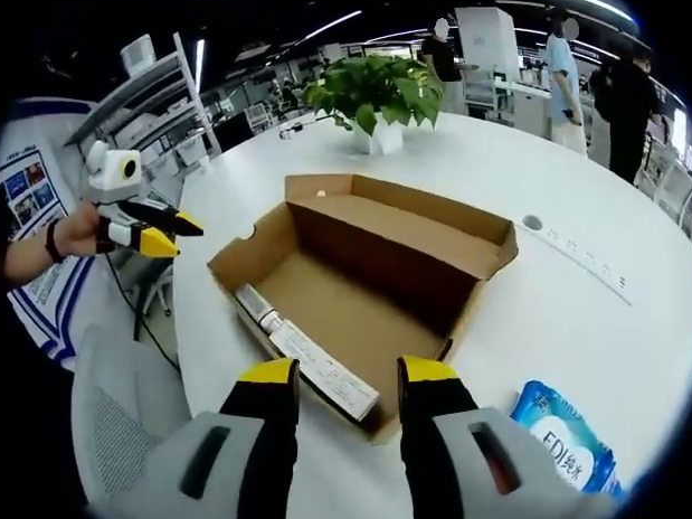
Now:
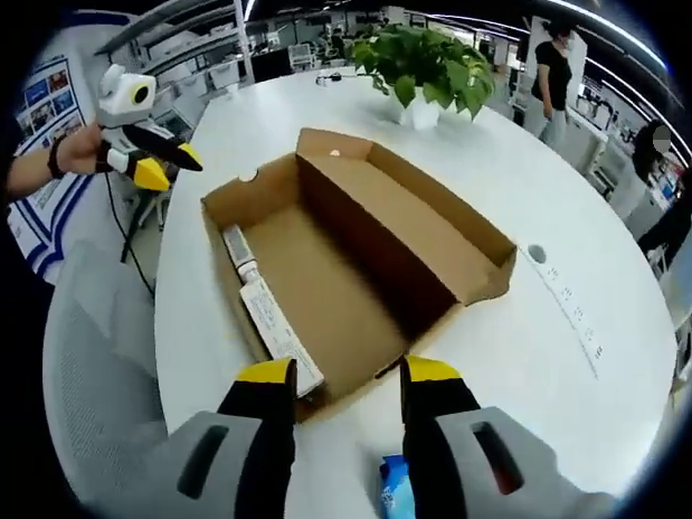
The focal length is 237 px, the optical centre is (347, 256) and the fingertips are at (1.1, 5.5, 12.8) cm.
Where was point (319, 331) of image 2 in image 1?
[360, 354]
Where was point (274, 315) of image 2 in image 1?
[311, 351]
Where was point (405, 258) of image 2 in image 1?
[418, 263]
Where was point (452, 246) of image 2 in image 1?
[456, 241]
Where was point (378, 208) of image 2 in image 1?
[377, 227]
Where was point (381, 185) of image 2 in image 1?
[373, 209]
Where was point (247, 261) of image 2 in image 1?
[267, 312]
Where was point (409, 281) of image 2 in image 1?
[427, 282]
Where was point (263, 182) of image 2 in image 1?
[262, 237]
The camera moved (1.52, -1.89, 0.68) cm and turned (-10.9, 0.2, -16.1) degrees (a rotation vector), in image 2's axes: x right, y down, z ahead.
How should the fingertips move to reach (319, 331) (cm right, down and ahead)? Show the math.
Match in image 1: (360, 354)
Lens distortion: too large to triangulate
Depth by eye ~ 24.4 cm
Right of the camera ~ -3.0 cm
Down from the camera ~ 8.1 cm
Offset = (right, down, depth) - fingertips = (-3.0, 8.1, 24.4) - (1.1, 5.5, 12.8) = (-4.1, 2.6, 11.6) cm
Between the fingers? no
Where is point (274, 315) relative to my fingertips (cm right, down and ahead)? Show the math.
Match in image 1: (311, 351)
Lens distortion: small
Without the rotation = (311, 351) rotated by (10.9, -0.2, 16.1) degrees = (294, 290)
Shift in y = 290 - 315 = -25 px
Pixels from centre = 290 - 256 = 34 px
Depth = (focal length * move down - pixels from centre * move ahead) / shift = (237 * (-1.89) - 34 * 0.68) / (-25) = (-447.93 - 23.12) / (-25) = -471.05 / (-25) = 18.8 cm
Right of the camera ~ -6.1 cm
Down from the camera ~ 5.0 cm
Offset = (right, down, depth) - fingertips = (-6.1, 5.0, 18.8) - (1.1, 5.5, 12.8) = (-7.2, -0.5, 6.0) cm
Between the fingers? no
